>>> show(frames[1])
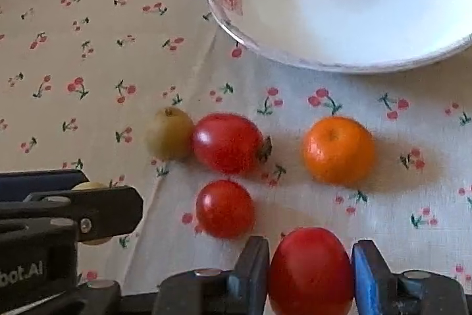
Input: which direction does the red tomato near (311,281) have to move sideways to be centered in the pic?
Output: left
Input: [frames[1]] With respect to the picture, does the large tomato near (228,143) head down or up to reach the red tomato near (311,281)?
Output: down
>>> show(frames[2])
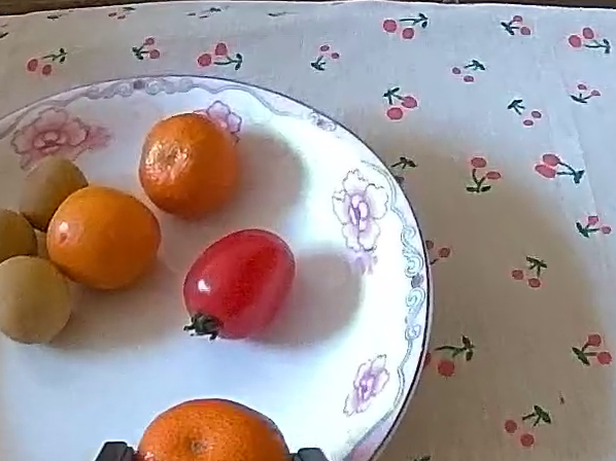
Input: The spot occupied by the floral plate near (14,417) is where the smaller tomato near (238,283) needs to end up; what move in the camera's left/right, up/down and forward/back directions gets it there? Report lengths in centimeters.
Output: left: 6.9 centimetres, down: 4.2 centimetres, forward: 1.1 centimetres
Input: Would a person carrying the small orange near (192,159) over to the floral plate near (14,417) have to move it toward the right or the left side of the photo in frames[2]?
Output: left
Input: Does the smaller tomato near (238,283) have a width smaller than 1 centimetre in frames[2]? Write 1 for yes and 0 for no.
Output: 0
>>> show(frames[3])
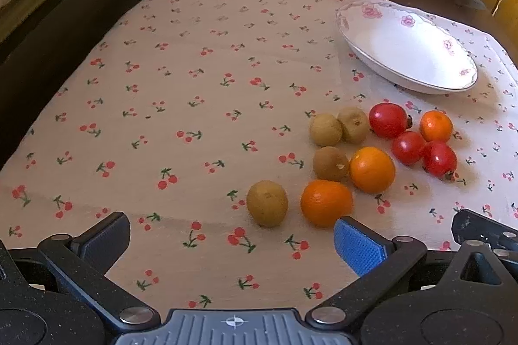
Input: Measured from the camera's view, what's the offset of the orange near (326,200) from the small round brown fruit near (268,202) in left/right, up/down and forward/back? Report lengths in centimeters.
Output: right: 3.7 centimetres, up: 0.1 centimetres, back: 0.1 centimetres
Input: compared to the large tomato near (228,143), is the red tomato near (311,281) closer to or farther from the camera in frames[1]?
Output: closer
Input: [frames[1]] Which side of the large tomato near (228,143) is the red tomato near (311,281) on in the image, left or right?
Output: right
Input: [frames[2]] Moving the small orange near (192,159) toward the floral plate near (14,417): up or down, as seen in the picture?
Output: down
